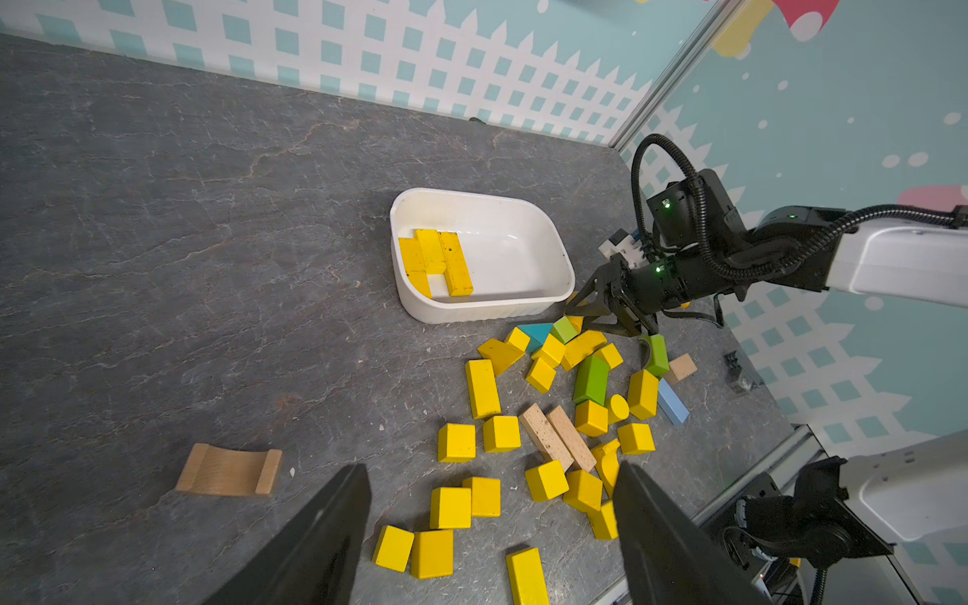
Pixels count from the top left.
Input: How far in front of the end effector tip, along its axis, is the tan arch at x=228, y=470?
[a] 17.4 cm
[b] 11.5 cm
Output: [b]
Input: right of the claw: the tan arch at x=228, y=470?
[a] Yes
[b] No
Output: [b]
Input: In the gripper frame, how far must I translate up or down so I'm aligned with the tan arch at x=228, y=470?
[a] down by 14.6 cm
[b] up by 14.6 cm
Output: [a]
